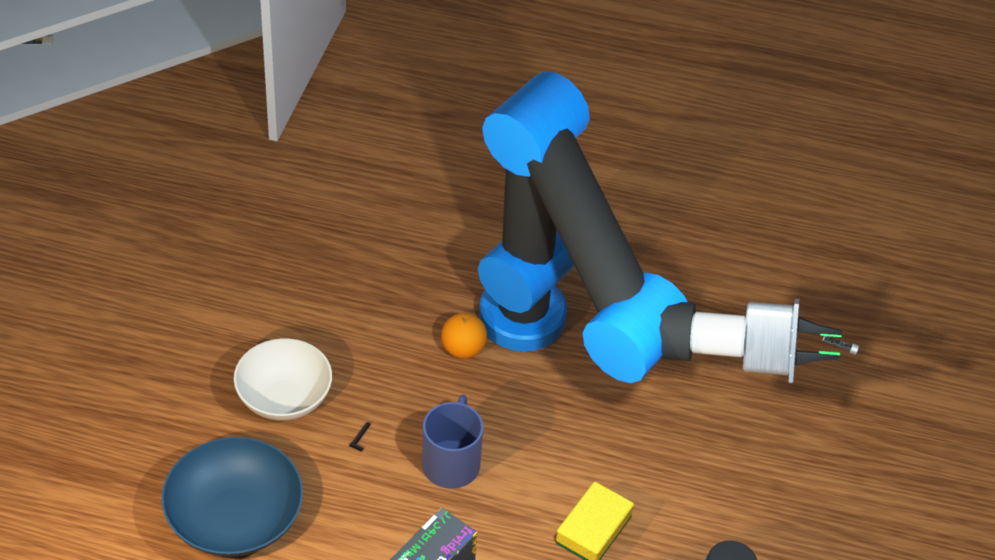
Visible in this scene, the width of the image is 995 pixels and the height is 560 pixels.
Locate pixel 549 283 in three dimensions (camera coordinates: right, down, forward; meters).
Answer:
(0.073, 0.006, 2.614)

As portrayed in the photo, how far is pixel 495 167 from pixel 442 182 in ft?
0.303

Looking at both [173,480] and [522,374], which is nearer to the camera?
[173,480]

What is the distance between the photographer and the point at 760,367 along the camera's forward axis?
2330 mm

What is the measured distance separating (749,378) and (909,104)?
67.7cm

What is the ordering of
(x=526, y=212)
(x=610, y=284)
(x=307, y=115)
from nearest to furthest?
(x=610, y=284) → (x=526, y=212) → (x=307, y=115)

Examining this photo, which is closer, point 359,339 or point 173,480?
point 173,480

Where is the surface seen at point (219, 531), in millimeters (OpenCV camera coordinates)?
(-372, 338, 2463)

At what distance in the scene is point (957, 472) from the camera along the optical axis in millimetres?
2593

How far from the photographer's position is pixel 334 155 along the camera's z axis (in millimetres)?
2940

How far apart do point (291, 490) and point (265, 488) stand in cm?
4.3

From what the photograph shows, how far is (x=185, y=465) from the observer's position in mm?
2493

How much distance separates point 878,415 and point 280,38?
106.4 cm

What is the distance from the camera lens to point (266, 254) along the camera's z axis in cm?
279.6

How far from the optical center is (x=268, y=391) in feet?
8.599

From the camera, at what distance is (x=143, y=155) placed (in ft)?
9.575

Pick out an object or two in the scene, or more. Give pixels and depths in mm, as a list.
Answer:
- sponge [594, 523]: 2468 mm
- bowl [232, 496]: 2501 mm

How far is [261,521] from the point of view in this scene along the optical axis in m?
2.477
